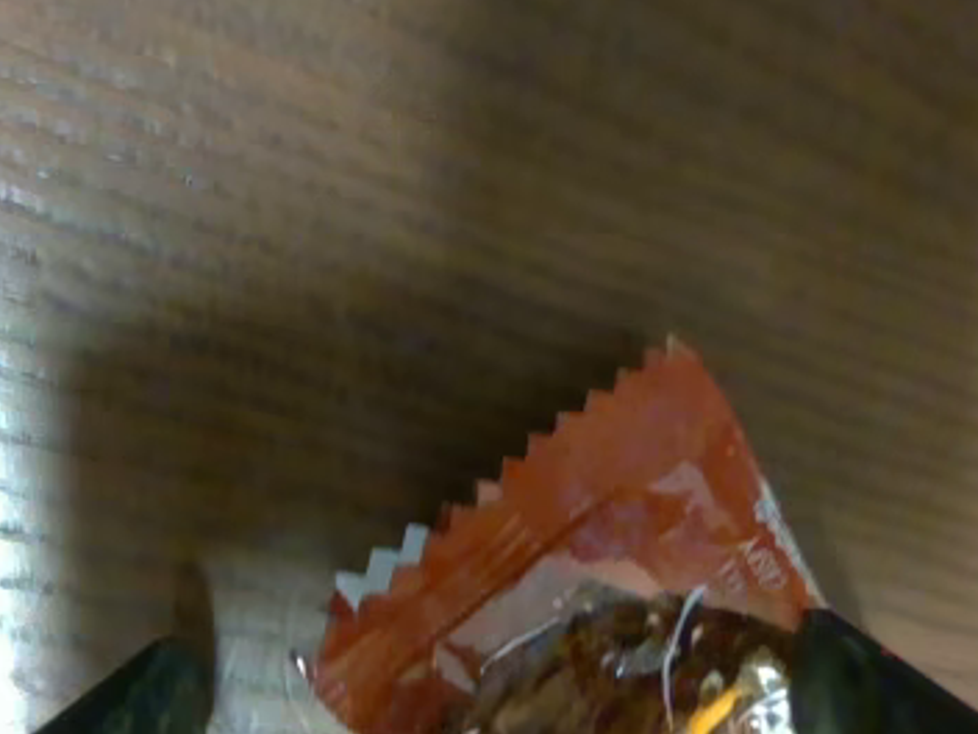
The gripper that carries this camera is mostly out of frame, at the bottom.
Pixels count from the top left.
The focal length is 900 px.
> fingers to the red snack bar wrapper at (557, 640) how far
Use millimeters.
About 13mm straight-line.
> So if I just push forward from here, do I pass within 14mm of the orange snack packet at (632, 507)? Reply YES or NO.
NO
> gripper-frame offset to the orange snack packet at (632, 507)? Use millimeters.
Move the gripper 16mm to the right, 21mm up and 6mm forward.
